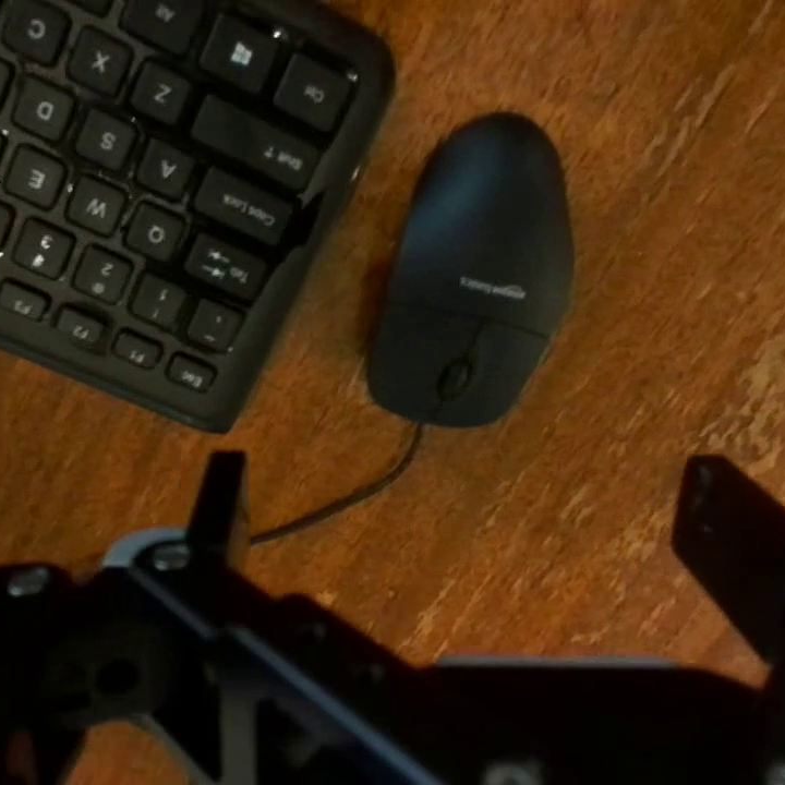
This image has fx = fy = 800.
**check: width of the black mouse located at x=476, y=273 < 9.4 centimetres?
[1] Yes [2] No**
1

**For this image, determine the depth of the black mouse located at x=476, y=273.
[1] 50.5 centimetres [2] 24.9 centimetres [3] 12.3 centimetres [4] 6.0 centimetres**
2

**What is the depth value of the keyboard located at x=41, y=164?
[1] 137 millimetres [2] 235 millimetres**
2

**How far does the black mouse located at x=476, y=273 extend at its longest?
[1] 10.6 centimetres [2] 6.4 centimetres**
1

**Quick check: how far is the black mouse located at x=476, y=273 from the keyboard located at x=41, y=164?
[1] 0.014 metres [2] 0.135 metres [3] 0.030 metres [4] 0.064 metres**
2

